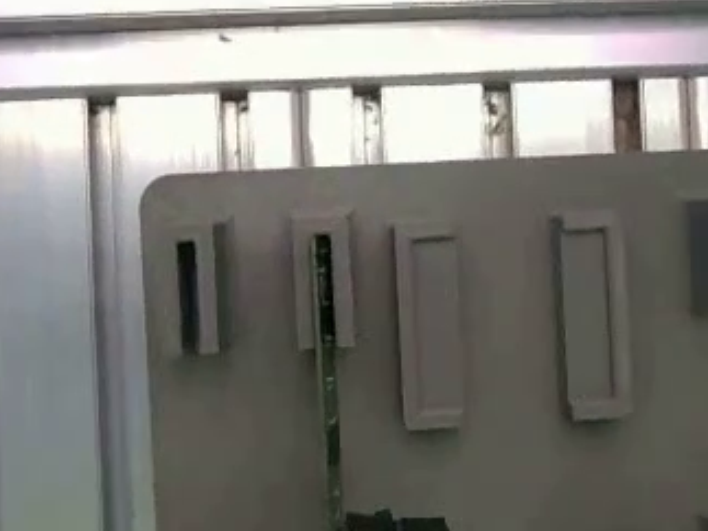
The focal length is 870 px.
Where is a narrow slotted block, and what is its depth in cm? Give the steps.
Position in the image: (424, 246)
Edges: (425, 225), (436, 429)
Size in pixels = sqrt((436 - 425)**2 + (429 - 225)**2) = 204 px
Actual size ~ 5.7 cm
Depth = focal length * actual size / size in pixels = 870 * 5.7 / 204 = 24.3 cm
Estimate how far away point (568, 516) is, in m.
0.255
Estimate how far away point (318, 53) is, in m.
0.263
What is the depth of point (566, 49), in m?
0.265
